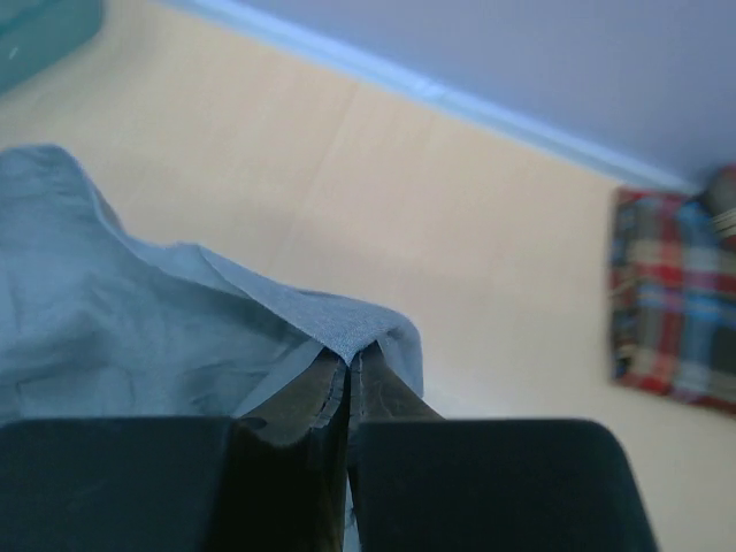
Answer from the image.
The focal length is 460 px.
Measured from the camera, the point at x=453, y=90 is forty-eight centimetres away.
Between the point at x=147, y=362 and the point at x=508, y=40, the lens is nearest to the point at x=147, y=362.
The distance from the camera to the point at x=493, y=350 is forty centimetres.
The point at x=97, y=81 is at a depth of forty-five centimetres.
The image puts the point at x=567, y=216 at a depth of forty-five centimetres.
